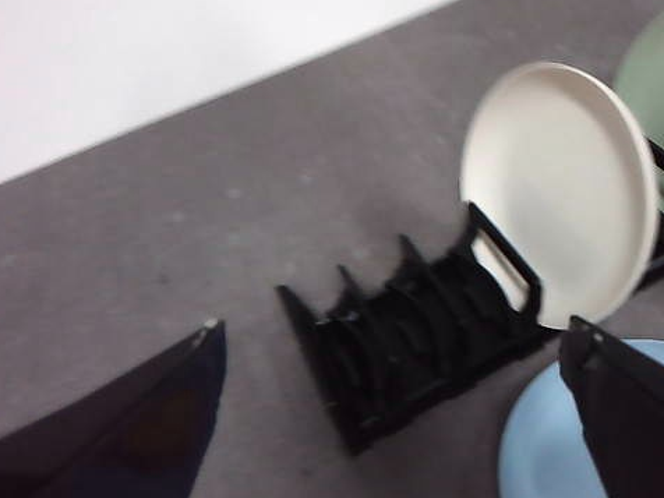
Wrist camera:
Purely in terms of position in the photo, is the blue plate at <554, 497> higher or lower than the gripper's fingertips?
lower
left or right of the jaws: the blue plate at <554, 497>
right
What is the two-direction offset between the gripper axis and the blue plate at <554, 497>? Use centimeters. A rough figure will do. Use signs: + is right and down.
(11, 26)
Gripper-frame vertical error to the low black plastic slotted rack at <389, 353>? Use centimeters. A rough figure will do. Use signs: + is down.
22
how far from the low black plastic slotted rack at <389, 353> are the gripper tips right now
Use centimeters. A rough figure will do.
39
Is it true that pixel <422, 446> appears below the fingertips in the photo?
yes
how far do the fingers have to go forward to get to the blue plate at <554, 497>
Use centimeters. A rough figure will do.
22
